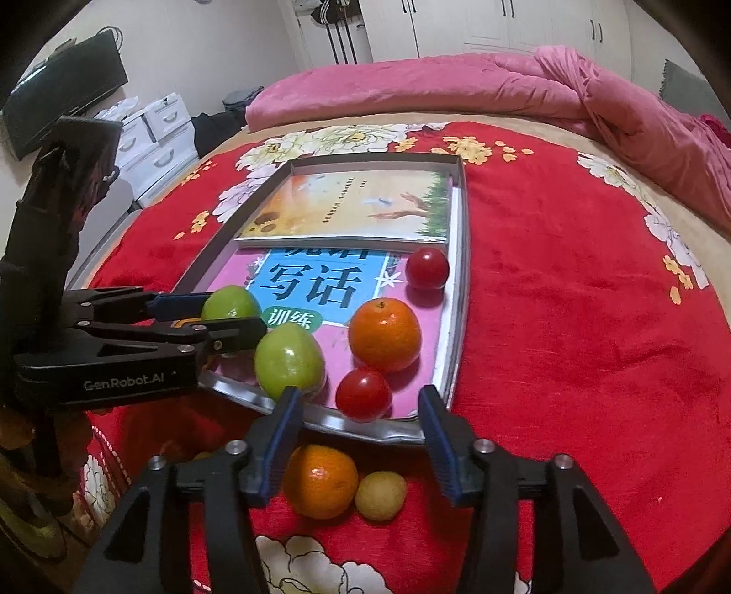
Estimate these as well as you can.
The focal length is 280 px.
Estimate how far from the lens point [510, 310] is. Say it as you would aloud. one hundred sixty-eight millimetres
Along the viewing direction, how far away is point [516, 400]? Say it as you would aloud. one hundred thirty-five millimetres
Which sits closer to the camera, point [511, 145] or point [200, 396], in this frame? point [200, 396]
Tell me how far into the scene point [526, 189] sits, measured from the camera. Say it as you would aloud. two hundred thirty-nine millimetres
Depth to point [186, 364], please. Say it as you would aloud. ninety-one millimetres
